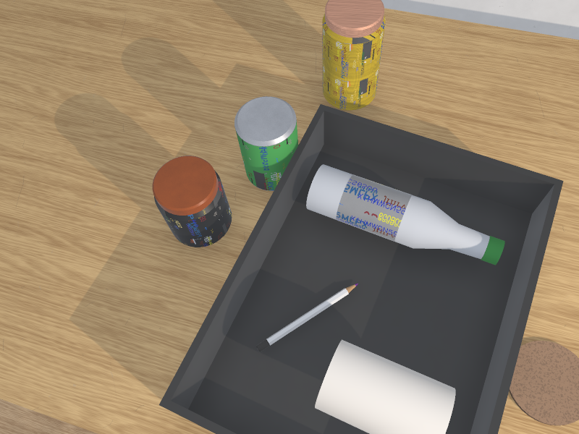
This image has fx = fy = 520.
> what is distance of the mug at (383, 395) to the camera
0.463 metres
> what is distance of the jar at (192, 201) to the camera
0.579 metres
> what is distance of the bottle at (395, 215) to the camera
0.601 metres
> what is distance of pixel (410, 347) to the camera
0.586 metres
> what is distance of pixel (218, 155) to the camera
0.726 metres
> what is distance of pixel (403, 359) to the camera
0.580 metres
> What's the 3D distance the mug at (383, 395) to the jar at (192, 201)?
0.286 metres
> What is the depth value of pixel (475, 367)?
0.572 metres
